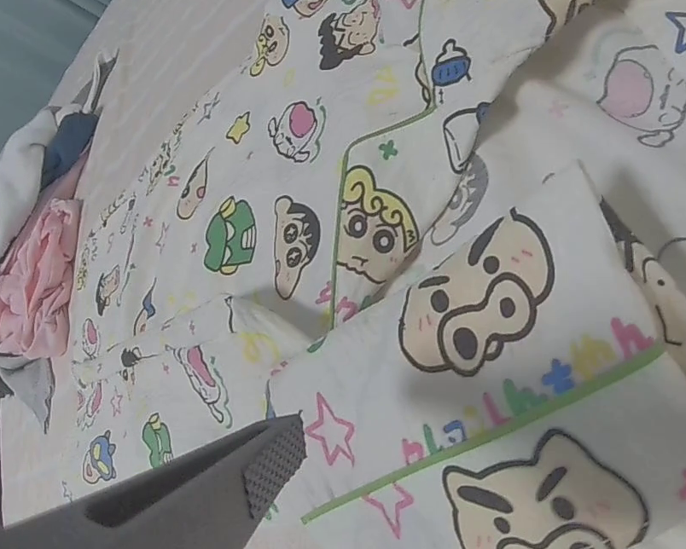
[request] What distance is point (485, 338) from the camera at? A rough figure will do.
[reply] 11 cm
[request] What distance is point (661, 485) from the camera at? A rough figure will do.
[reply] 8 cm
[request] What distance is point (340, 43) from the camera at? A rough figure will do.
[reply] 25 cm
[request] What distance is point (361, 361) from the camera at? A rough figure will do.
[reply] 15 cm
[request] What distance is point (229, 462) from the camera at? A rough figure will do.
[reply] 8 cm
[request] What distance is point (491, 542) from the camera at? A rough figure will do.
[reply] 11 cm
